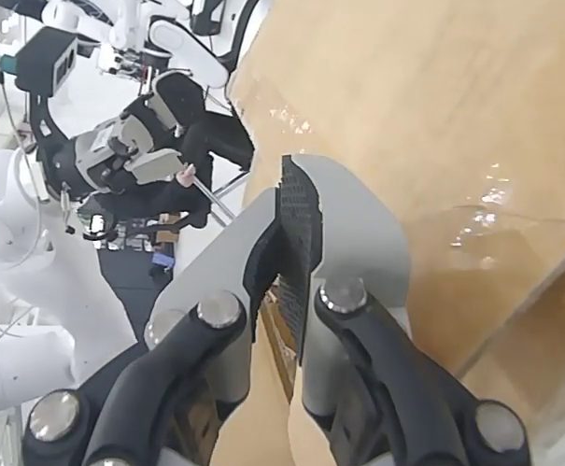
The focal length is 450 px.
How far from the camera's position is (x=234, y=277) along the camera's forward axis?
9.8 centimetres

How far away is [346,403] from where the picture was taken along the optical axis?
0.284 feet

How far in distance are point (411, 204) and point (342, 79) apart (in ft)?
0.26

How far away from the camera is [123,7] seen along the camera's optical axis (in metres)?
1.83

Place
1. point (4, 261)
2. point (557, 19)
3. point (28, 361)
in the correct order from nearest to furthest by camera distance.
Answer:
point (557, 19) < point (4, 261) < point (28, 361)

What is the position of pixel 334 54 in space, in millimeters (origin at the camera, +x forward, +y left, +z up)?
(200, -22, 81)

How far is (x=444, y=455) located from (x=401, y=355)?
17 millimetres

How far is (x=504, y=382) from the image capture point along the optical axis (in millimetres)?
116

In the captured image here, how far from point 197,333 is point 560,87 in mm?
94

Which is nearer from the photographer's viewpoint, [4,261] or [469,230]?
[469,230]

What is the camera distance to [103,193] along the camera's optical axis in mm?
415

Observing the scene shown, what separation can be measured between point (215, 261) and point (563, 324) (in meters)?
0.08

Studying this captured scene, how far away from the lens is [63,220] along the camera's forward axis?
17.77 inches

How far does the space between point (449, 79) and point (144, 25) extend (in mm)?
2164

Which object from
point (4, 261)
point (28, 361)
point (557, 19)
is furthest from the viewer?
point (28, 361)

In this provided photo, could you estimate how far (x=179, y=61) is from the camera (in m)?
2.07

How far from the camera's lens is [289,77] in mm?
241

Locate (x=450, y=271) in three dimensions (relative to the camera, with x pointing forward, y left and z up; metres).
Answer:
(0.116, -0.042, -0.010)

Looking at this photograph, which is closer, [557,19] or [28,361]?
[557,19]

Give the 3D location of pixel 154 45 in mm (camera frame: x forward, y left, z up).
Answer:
(2025, 614, 870)

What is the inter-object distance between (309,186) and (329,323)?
3.7cm

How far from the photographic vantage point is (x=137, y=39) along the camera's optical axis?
1.94 meters
